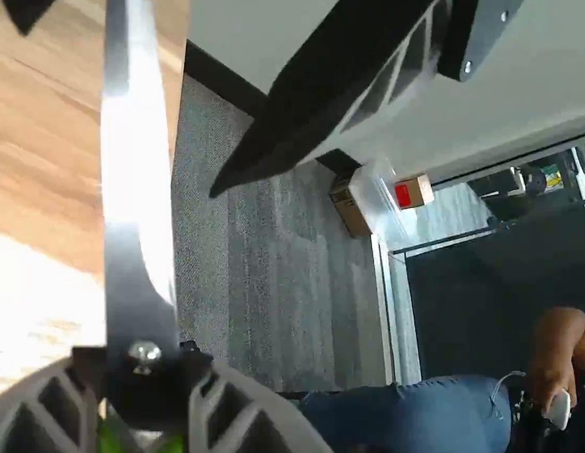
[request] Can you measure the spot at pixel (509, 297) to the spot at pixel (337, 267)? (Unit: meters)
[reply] 0.738 m
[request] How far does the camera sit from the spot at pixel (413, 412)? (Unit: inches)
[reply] 38.4 in
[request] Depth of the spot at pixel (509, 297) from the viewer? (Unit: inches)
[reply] 88.0 in
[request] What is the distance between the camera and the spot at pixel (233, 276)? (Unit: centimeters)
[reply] 151.5 cm
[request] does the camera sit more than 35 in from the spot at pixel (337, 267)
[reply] yes
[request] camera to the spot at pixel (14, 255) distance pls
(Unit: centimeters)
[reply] 18.9 cm
